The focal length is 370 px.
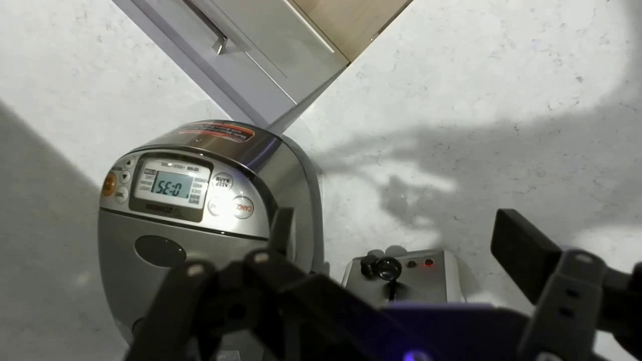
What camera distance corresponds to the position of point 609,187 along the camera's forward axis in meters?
0.431

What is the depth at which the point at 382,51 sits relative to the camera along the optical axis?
42.6cm

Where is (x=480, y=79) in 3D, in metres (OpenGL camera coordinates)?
(0.177, 0.115, -0.414)

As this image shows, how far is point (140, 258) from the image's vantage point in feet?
1.263

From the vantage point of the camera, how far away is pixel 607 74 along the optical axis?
0.383 meters

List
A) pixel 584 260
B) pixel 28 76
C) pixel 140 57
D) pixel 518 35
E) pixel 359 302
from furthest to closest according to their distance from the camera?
pixel 28 76
pixel 140 57
pixel 518 35
pixel 584 260
pixel 359 302

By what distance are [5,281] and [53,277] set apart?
0.156m

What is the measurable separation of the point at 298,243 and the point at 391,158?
0.537 ft

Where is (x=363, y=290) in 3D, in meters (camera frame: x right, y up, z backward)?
(0.051, -0.140, -0.473)

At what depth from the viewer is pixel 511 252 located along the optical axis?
14.5cm

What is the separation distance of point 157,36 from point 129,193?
0.242 m

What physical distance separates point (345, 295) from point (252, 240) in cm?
28.7

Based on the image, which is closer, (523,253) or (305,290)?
(305,290)

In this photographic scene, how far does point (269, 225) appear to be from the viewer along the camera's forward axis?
37.4cm

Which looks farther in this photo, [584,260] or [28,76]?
[28,76]

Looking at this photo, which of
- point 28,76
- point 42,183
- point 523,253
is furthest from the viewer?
point 42,183

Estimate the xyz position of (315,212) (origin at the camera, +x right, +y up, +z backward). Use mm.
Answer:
(-12, -46, -547)

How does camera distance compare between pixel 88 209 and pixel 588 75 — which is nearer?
pixel 588 75

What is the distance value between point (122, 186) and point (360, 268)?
0.313 m

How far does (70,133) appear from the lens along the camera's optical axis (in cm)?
59.5

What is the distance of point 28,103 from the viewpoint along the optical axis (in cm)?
58.9

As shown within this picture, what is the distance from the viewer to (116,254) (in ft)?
1.294

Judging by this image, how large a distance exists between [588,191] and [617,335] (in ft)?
1.295
